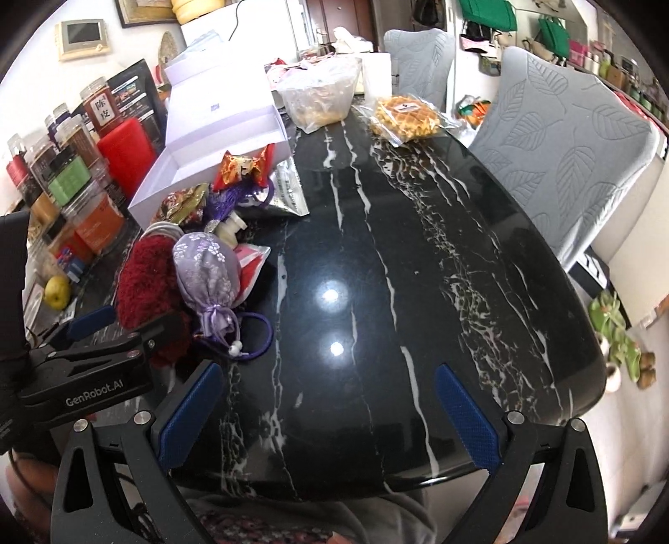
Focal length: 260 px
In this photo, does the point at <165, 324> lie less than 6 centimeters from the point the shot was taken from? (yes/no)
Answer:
No.
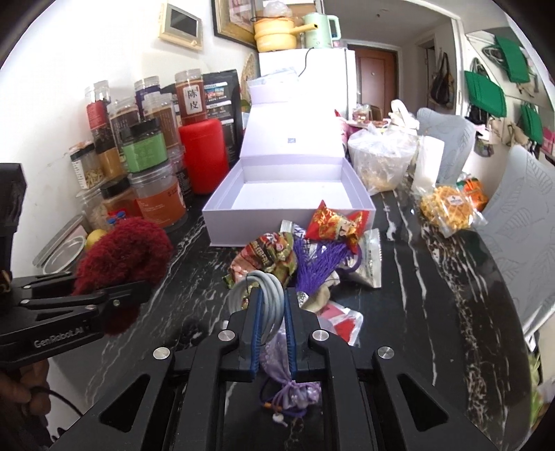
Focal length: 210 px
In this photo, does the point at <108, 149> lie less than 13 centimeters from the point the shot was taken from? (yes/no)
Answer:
No.
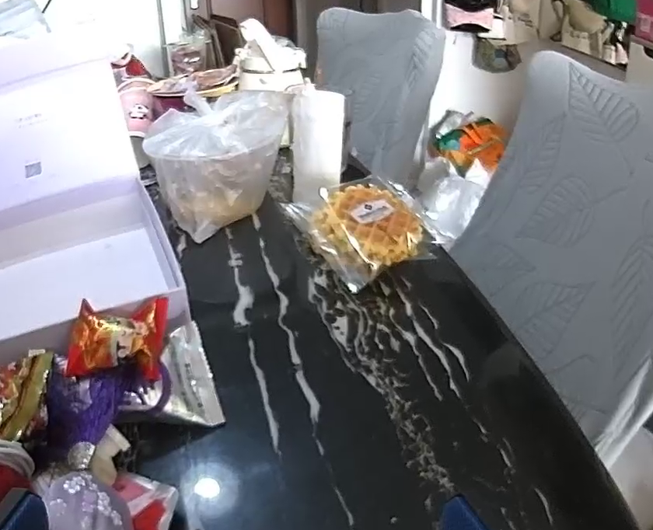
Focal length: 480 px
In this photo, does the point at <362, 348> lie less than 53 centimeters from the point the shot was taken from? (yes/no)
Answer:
Yes.
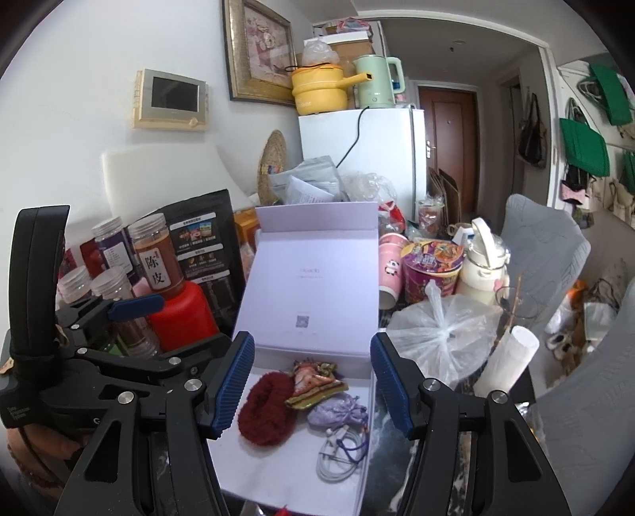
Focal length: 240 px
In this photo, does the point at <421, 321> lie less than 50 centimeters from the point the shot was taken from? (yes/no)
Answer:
Yes.
